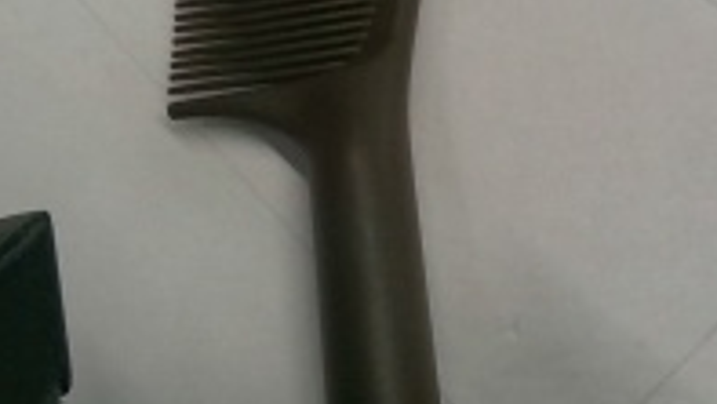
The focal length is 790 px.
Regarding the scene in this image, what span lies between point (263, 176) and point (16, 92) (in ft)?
0.18

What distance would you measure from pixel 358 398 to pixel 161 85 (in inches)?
2.97

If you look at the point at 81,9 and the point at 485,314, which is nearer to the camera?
the point at 485,314

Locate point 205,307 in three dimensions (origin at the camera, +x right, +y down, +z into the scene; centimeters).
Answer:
(-2.8, 2.0, 14.9)

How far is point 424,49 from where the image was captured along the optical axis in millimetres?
158

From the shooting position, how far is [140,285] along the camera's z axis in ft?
0.49

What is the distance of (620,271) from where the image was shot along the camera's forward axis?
144 mm

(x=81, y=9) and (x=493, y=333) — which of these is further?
(x=81, y=9)

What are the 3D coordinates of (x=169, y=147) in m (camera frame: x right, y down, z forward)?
(-0.037, -0.011, 0.157)

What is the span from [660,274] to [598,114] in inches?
1.29

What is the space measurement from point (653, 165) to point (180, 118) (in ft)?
0.30

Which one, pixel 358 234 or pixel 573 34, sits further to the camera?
pixel 573 34

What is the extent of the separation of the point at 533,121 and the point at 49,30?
0.10 meters

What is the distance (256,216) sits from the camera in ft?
0.50

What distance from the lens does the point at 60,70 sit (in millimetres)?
163

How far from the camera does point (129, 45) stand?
0.535 feet

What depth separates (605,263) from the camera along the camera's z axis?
0.14 metres

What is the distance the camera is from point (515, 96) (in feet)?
0.51

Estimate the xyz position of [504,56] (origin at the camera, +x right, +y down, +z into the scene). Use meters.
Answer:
(0.029, -0.029, 0.156)

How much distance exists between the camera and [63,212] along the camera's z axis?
0.510 ft

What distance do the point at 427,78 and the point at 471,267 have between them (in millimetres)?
39
